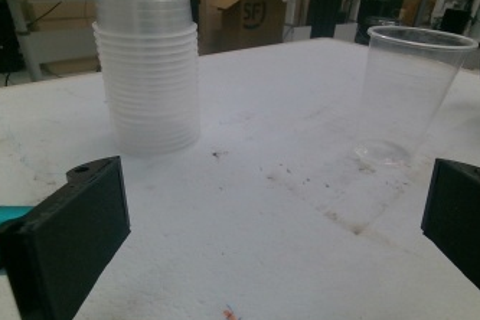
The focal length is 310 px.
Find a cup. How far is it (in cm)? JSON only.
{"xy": [417, 55], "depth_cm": 20.4}
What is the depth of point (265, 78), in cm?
42.0
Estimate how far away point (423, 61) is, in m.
0.205
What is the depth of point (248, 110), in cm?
32.6
